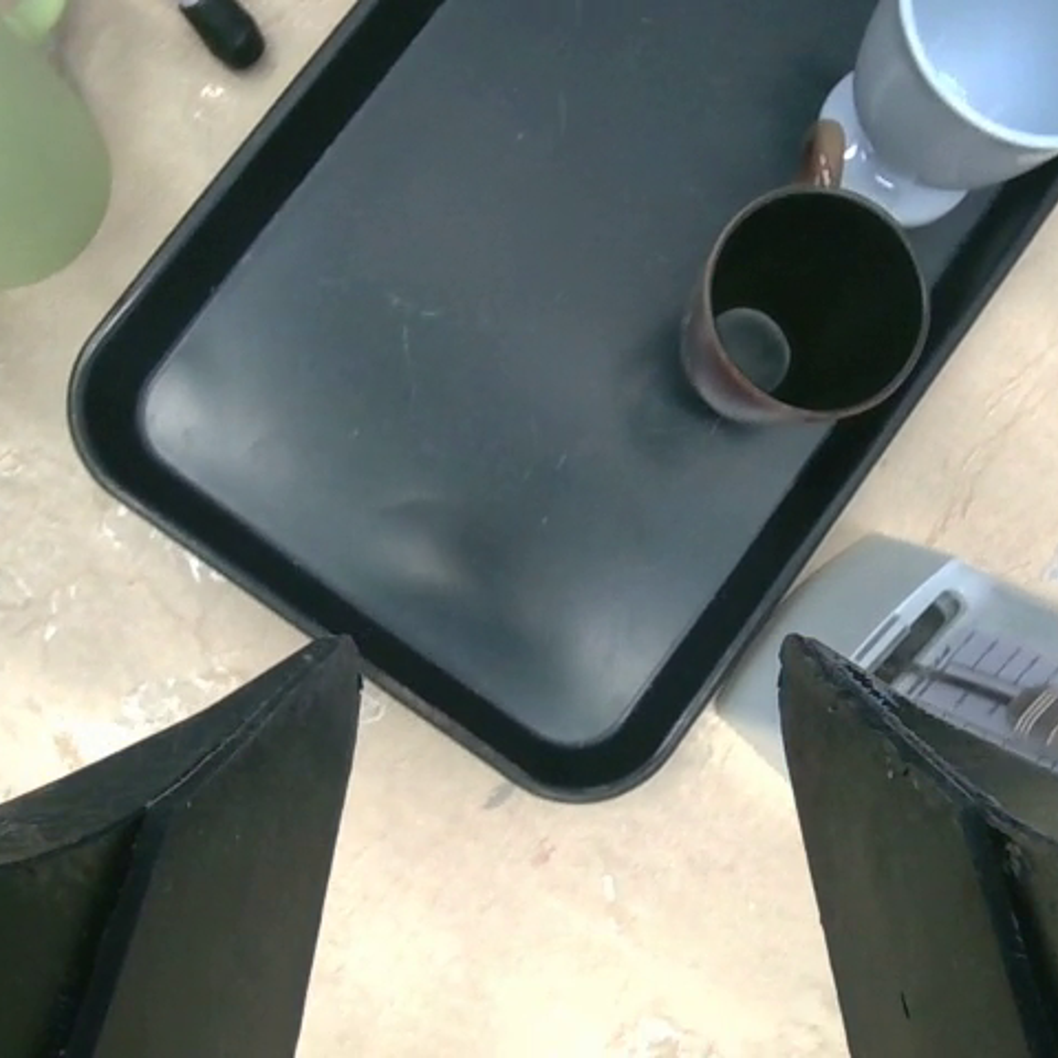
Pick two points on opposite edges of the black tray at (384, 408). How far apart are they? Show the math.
True size: about 23.8 cm
Edge pixels: (283, 99), (844, 499)
Size in pixels = sqrt((844 - 283)^2 + (499 - 99)^2) = 689 px
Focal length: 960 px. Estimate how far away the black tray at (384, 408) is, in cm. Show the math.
Distance from the camera = focal length * true size / size in pixels = 960 * 23.8 / 689 = 33.2 cm
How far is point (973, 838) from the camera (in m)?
0.08
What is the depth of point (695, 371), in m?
0.32
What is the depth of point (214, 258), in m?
0.33
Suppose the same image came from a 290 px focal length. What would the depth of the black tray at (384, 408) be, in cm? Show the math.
Distance from the camera = focal length * true size / size in pixels = 290 * 23.8 / 689 = 10.0 cm
